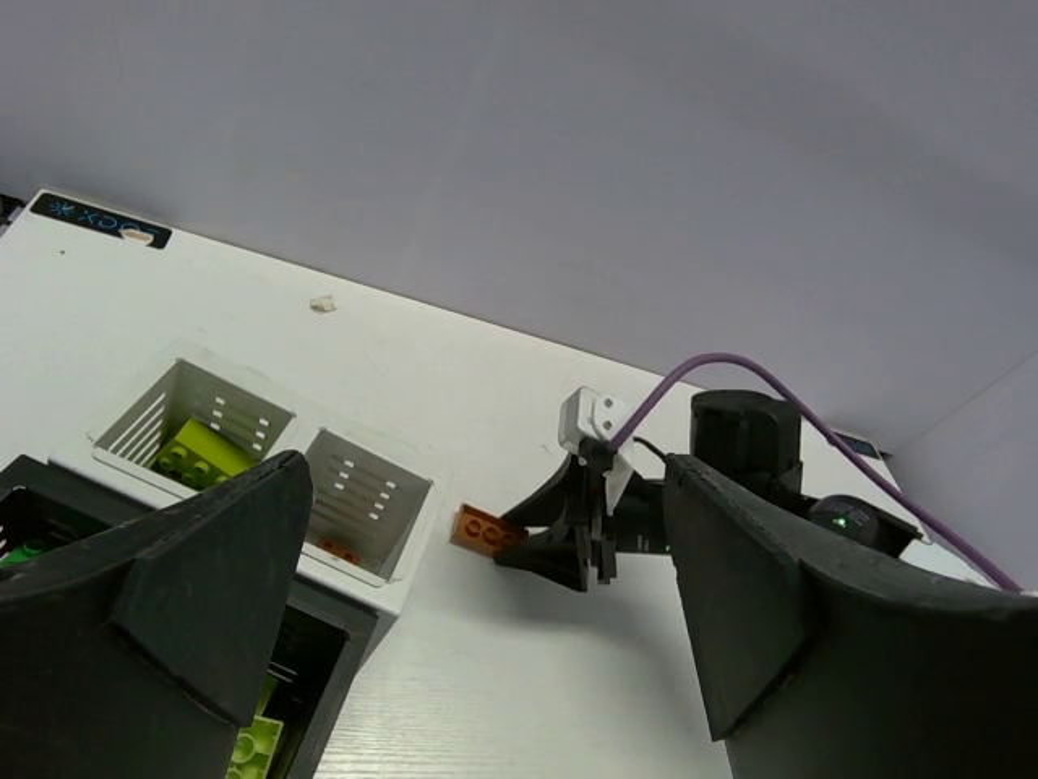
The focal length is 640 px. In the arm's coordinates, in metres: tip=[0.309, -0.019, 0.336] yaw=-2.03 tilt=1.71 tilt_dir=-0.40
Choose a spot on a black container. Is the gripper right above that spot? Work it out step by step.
Black container: pixel (55, 507)
Where the gripper would land: (295, 744)
Gap right in the picture ≈ -0.133 m
Gap up in the picture ≈ 0.082 m
Picture right, in the arm's axes = (cos(yaw), sin(yaw)) = (cos(-2.03), sin(-2.03)) = (-0.443, -0.896)
Picture up, in the arm's axes = (-sin(yaw), cos(yaw)) = (0.896, -0.443)
Move = gap right × picture right + gap up × picture up = -0.133 × (-0.443, -0.896) + 0.082 × (0.896, -0.443) = (0.132, 0.083) m
Goal = tip + move = (0.309, -0.019) + (0.132, 0.083) = (0.441, 0.064) m
Distance to move = √(0.132² + 0.083²) = 0.156 m
Lined up (within 0.02 m)? 0.156 ≥ 0.02, so no
